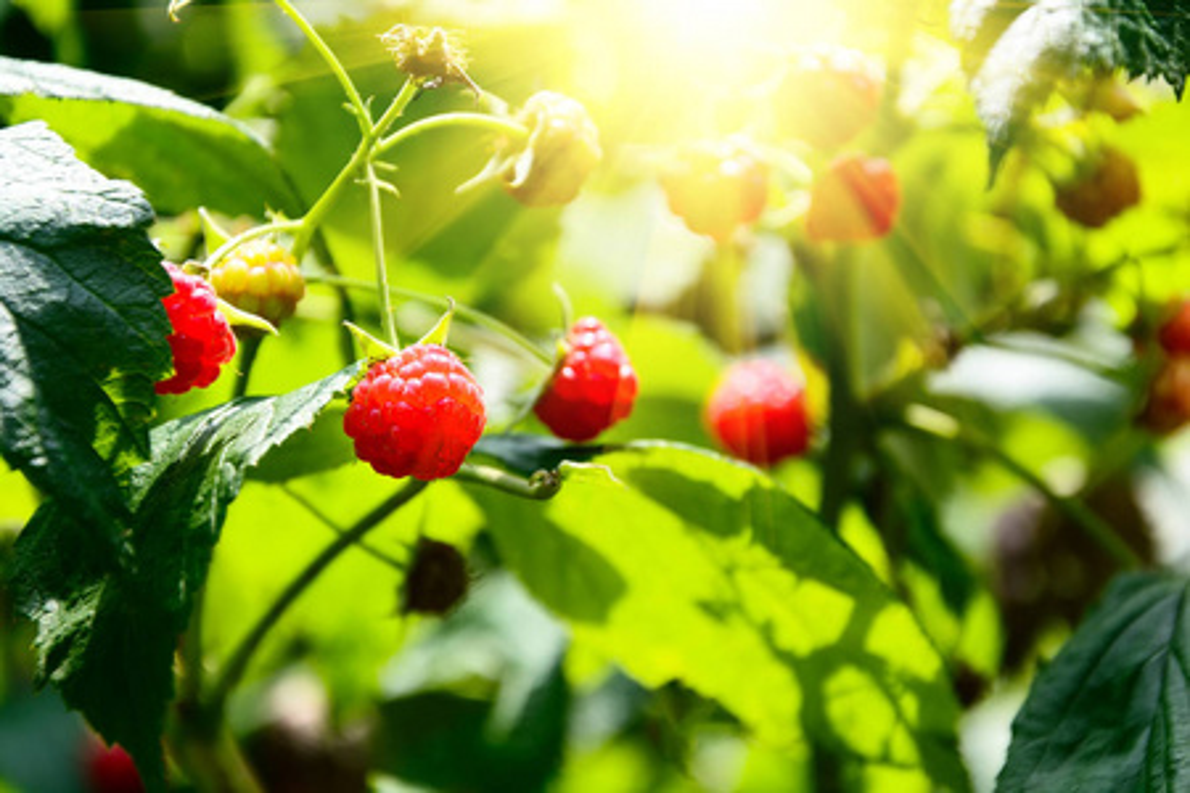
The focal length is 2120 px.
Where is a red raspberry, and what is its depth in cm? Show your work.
Pixel: (416, 413)
Edges: (358, 455), (472, 376)
Apparent span = √((472 − 358)² + (455 − 376)²) = 139 px
Actual span ≈ 1.9 cm
Distance = focal length × actual span ÷ apparent span = 2120 × 1.9 ÷ 139 = 29.0 cm
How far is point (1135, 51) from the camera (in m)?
0.304
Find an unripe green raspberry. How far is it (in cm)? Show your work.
Pixel: (260, 281)
Edges: (218, 265), (302, 294)
Apparent span = √((302 − 218)² + (294 − 265)²) = 89 px
Actual span ≈ 1.3 cm
Distance = focal length × actual span ÷ apparent span = 2120 × 1.3 ÷ 89 = 31.0 cm
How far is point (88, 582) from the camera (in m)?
0.284
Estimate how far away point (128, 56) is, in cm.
40.1
